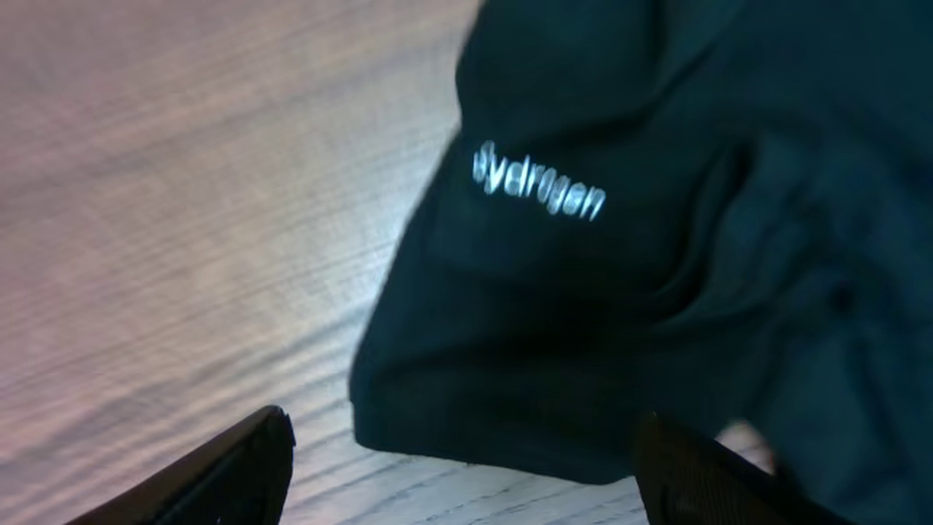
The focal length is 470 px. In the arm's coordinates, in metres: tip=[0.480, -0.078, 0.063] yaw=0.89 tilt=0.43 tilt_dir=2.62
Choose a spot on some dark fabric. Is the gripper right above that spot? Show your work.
Dark fabric: at (715, 306)
Going straight down, the gripper lands at: (475, 369)
Offset right in the image ≈ 0.072 m
Offset up in the image ≈ 0.022 m
Image right, in the arm's axes = (cos(yaw), sin(yaw)) = (cos(0.89), sin(0.89)) = (0.629, 0.777)
Image up, in the arm's axes = (-sin(yaw), cos(yaw)) = (-0.777, 0.629)
Move = offset right * image right + offset up * image up = 0.072 * (0.629, 0.777) + 0.022 * (-0.777, 0.629) = (0.028, 0.070) m
Goal = tip + move = (0.480, -0.078) + (0.028, 0.070) = (0.508, -0.008) m
Length of the move = sqrt(0.028^2 + 0.070^2) = 0.075 m
Lined up (within 0.02 m)? 0.075 >= 0.02, so no
